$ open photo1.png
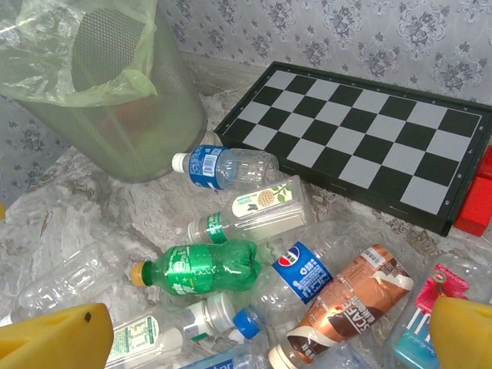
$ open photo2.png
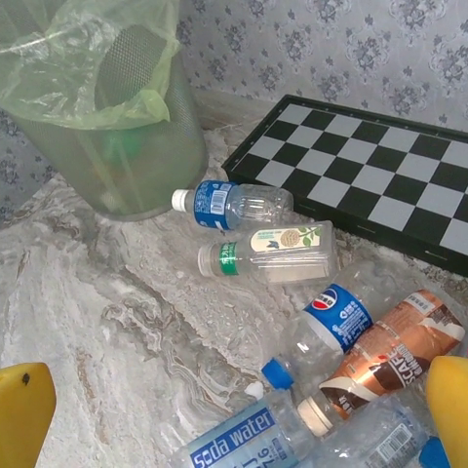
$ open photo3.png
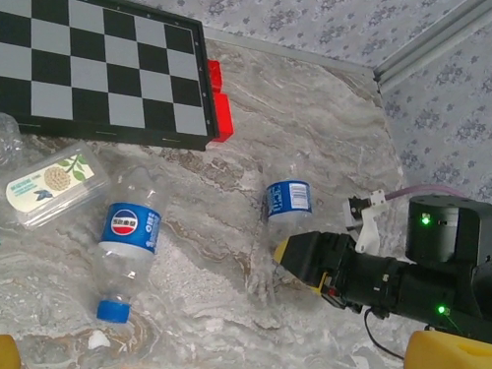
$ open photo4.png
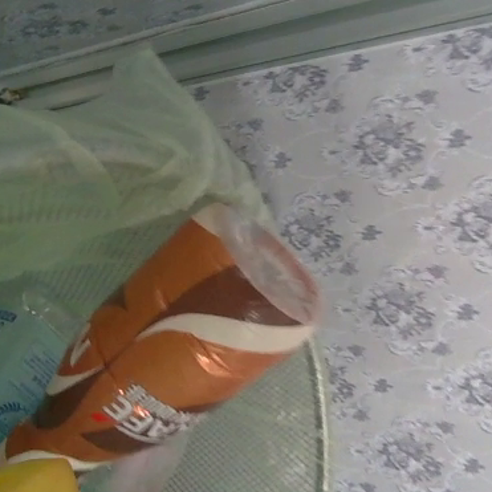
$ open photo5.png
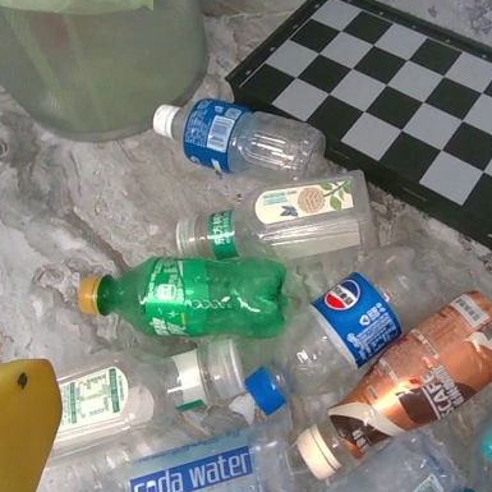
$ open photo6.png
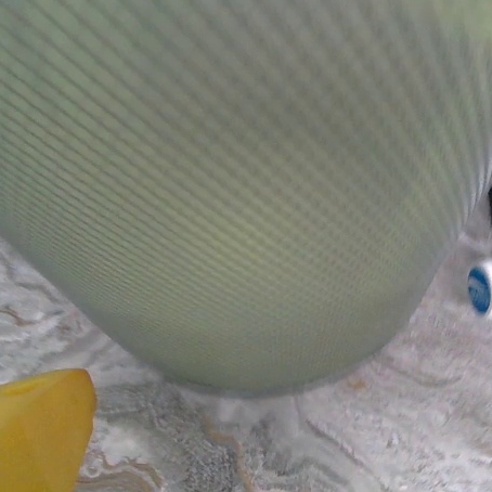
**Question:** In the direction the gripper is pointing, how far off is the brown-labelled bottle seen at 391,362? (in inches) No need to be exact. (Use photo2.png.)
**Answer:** approximately 7 inches

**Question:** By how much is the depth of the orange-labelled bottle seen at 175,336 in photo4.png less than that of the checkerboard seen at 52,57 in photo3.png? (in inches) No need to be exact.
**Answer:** 10 inches

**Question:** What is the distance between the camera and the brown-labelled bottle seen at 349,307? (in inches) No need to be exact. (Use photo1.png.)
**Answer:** approximately 12 inches

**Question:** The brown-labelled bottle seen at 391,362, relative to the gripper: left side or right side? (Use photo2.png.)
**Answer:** right

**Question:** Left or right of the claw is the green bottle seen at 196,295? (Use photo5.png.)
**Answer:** left

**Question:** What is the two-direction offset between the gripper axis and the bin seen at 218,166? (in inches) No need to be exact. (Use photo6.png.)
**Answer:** left: 1 inch, up: 2 inches

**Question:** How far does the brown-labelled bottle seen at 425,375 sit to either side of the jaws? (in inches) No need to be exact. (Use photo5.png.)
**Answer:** right: 3 inches

